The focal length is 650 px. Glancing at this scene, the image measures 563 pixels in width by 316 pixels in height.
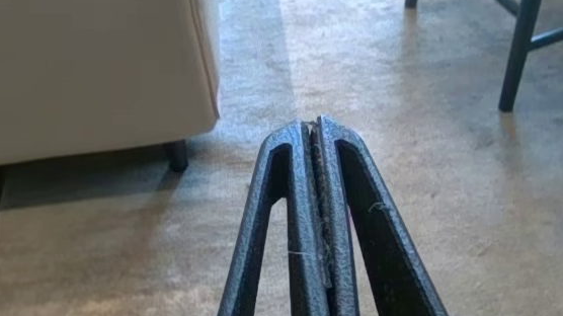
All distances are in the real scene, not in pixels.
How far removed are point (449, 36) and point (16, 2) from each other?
2.925ft

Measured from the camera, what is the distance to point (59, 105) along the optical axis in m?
0.984

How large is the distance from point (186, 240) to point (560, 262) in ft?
1.960

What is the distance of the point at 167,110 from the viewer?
101.3cm

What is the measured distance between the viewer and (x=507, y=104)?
4.031 feet

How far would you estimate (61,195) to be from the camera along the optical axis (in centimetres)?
119.1

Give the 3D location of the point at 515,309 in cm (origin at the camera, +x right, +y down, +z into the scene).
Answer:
(34.4, 22.5, 97.3)

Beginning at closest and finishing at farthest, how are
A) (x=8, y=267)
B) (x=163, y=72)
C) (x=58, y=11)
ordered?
(x=58, y=11)
(x=163, y=72)
(x=8, y=267)

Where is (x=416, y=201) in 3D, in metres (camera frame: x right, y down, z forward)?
(0.227, 0.075, 1.117)

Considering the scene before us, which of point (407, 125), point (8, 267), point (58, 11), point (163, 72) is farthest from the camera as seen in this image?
point (407, 125)

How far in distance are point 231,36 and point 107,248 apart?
578mm

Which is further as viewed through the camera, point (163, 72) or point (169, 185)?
point (169, 185)

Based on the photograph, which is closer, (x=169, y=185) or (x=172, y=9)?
(x=172, y=9)

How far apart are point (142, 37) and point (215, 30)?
0.214 meters

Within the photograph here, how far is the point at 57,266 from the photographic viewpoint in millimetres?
1089

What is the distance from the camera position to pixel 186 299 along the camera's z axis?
1.027 m

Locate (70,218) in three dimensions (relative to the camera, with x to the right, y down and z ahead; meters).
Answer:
(-0.380, 0.109, 1.153)

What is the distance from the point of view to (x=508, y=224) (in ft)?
3.518

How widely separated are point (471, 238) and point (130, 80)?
23.27 inches

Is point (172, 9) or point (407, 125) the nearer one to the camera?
point (172, 9)

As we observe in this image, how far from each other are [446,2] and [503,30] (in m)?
0.153

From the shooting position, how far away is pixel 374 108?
1274mm

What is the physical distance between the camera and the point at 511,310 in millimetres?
971
